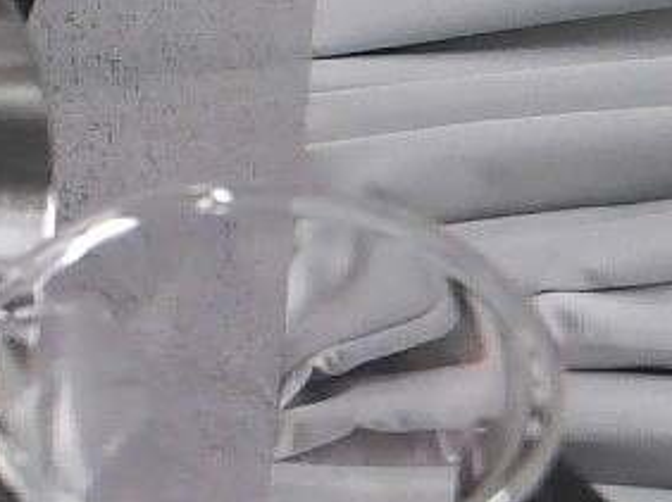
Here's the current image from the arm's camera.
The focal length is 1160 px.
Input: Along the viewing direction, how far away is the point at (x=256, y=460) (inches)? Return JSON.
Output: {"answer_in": 4.9}
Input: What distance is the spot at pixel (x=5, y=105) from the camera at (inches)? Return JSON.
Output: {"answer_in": 4.8}
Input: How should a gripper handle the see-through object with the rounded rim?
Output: Grip it gently and avoid squeezing hard, since it may crack or slip.
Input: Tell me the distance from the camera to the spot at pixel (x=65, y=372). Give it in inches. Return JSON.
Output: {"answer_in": 4.2}
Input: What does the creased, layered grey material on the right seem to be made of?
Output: Fabric
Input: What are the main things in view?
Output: Clear round-rimmed object, speckled grey surface, folded grey fabric
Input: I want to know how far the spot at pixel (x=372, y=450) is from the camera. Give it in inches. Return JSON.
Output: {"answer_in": 4.9}
